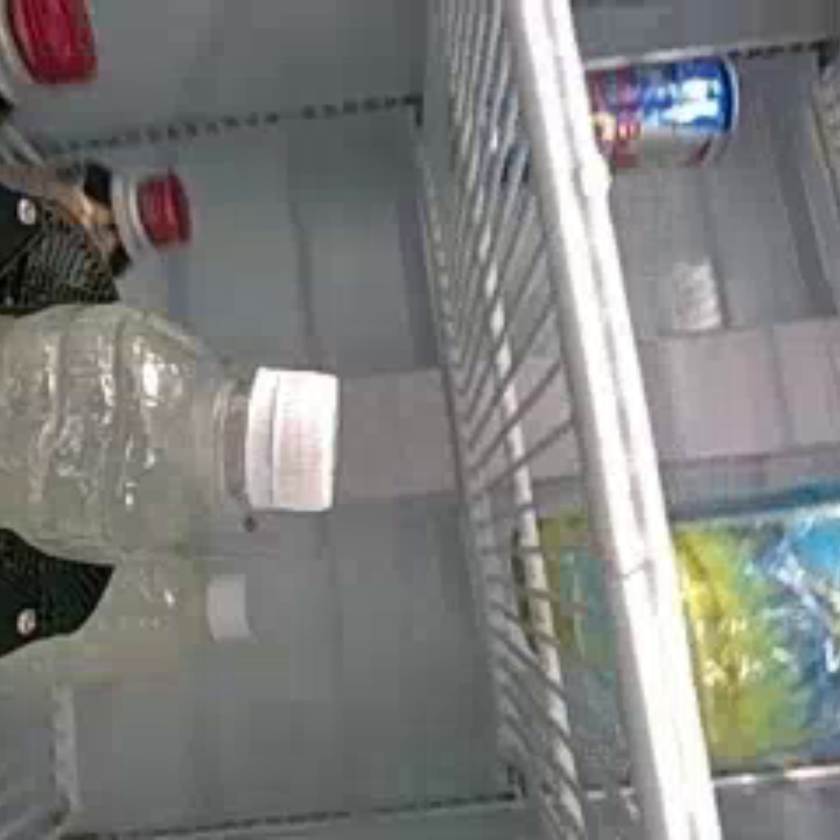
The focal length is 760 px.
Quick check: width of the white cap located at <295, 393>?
About 0.018 meters.
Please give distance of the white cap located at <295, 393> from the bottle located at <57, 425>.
About 0.045 meters.
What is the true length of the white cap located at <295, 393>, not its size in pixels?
About 0.028 meters.
